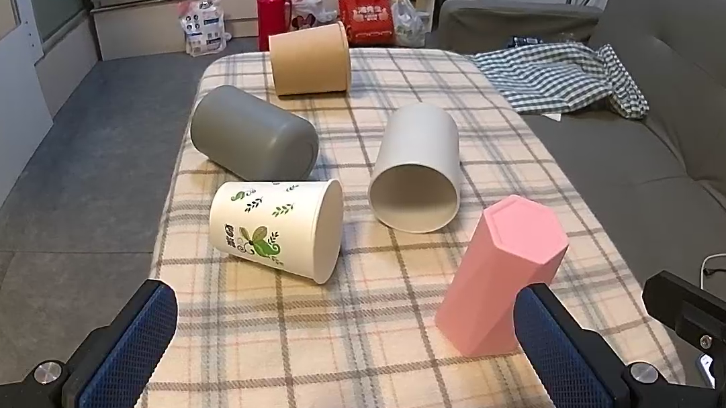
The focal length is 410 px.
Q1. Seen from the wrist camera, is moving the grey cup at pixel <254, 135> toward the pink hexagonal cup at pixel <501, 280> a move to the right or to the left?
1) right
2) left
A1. 1

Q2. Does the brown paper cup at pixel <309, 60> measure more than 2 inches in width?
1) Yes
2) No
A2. 1

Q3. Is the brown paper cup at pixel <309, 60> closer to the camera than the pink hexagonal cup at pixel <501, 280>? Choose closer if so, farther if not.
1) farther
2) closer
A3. 1

